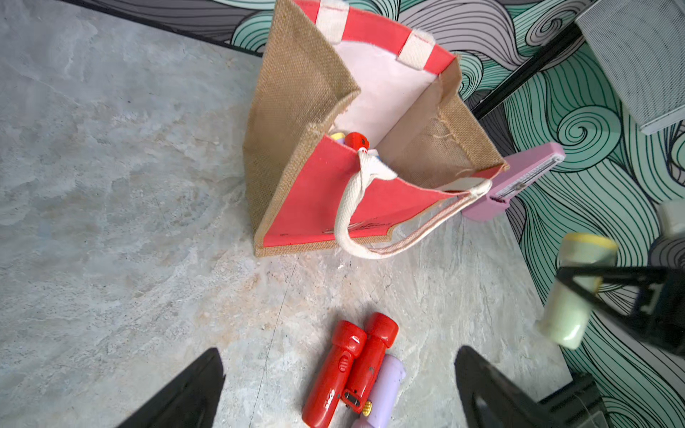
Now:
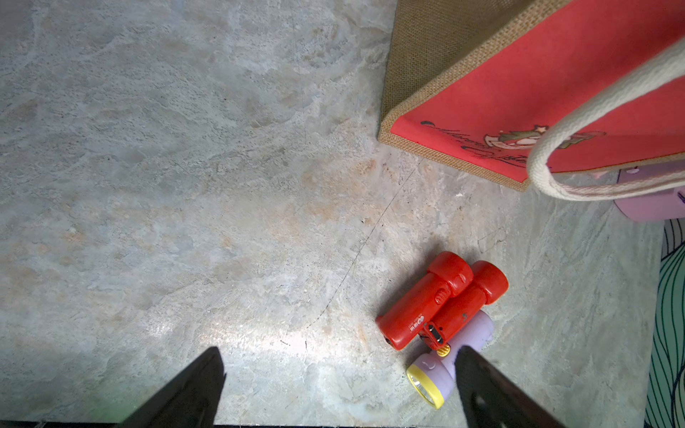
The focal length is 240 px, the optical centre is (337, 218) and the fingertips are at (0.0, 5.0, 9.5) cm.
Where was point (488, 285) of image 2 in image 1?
[382, 332]
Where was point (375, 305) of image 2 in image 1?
[297, 397]
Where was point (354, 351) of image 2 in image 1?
out of view
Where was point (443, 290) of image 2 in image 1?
[344, 357]
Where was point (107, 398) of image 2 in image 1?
out of view
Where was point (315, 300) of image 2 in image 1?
[236, 424]
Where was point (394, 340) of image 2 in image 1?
[315, 425]
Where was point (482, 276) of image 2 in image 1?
[376, 326]
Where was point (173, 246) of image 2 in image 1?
out of view
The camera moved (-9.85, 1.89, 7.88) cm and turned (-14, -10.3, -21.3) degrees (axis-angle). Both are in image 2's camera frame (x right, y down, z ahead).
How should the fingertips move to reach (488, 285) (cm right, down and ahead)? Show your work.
Match in image 1: (382, 332)
Lens distortion: small
With the camera's turn undone = (382, 332) rotated by (14, 10.3, 21.3) degrees = (389, 286)
Shift in x = 389 − 488 = -99 px
Pixels from centre = 389 − 337 = 52 px
Depth = (focal length × move right − pixels from centre × move ahead) / shift = (240 × (-9.85) − 52 × 7.88) / (-99) = (-2364 − 409.76) / (-99) = -2773.76 / (-99) = 28.0 cm
Right of the camera ≈ 17.6 cm
Down from the camera ≈ 7.3 cm
From the fingertips = (right, down, depth) − fingertips = (17.6, 7.3, 28.0) − (0.0, 5.0, 9.5) = (17.6, 2.3, 18.5) cm
Between the fingers? no
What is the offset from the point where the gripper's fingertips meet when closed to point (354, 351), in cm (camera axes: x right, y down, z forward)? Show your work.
Match in image 1: out of view, so can't triangulate
Estimated depth ≈ 27.5 cm
Right of the camera ≈ 1.9 cm
Down from the camera ≈ 14.3 cm
From the fingertips = (right, down, depth) − fingertips = (1.9, 14.3, 27.5) − (0.0, 5.0, 9.5) = (1.9, 9.3, 18.0) cm
Between the fingers? no
